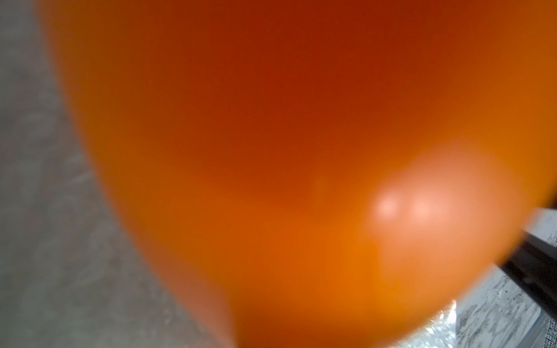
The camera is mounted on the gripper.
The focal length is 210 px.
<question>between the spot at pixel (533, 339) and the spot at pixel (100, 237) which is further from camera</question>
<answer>the spot at pixel (533, 339)</answer>
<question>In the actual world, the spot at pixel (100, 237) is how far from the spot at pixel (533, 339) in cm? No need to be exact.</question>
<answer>about 77 cm</answer>
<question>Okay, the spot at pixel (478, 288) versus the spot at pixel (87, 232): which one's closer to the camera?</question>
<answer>the spot at pixel (87, 232)</answer>
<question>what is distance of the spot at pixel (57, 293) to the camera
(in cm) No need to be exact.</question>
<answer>about 7 cm</answer>
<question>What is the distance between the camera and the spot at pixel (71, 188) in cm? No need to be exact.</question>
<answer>about 7 cm</answer>
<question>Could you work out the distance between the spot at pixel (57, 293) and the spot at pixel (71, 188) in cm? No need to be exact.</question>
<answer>about 3 cm</answer>
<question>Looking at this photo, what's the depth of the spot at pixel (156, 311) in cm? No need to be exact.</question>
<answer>about 9 cm</answer>
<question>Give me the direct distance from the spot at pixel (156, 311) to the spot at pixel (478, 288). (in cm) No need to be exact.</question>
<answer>about 34 cm</answer>
